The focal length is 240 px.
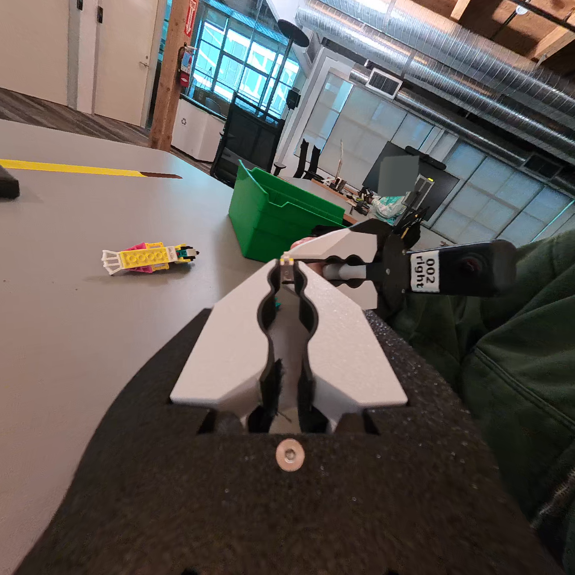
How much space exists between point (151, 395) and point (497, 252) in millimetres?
234

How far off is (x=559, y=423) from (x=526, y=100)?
5.277 m

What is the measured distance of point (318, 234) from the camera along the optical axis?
344 mm

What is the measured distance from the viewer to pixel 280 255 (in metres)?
0.384

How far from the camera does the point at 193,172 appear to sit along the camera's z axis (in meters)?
0.638

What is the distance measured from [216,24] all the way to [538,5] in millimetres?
4911

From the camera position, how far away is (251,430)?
16.2 cm

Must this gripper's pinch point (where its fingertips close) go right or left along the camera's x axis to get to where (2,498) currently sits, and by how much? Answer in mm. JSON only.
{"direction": "left", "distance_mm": 115}

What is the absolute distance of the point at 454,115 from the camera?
471.5cm

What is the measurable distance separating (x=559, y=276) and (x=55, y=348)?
46.0 cm

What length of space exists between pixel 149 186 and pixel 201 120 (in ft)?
13.941

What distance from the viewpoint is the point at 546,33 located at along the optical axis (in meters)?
3.081

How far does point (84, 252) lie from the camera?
228mm

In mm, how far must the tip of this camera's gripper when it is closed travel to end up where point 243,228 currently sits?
254

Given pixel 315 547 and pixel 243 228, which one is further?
pixel 243 228

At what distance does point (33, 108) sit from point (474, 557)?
415.1 centimetres

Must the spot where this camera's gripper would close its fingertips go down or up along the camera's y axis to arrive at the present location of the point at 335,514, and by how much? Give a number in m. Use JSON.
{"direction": "down", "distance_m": 0.055}

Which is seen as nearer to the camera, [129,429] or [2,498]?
[129,429]

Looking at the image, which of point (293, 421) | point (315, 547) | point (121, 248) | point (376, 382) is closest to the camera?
point (315, 547)

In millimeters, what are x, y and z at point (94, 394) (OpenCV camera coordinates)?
(-112, 62, 140)

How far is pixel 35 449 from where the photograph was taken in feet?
0.367

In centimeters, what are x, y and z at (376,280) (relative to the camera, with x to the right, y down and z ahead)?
(8.2, -0.7, 22.3)

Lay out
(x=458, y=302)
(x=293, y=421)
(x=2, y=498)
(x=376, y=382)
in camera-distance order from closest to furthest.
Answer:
(x=376, y=382) → (x=2, y=498) → (x=293, y=421) → (x=458, y=302)

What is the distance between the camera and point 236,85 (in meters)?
4.936

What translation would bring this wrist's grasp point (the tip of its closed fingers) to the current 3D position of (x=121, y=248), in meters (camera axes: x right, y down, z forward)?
(-0.178, -0.027, 0.106)

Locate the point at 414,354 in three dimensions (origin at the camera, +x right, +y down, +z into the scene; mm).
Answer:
(41, 21, 78)

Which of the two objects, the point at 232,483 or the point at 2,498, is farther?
the point at 2,498
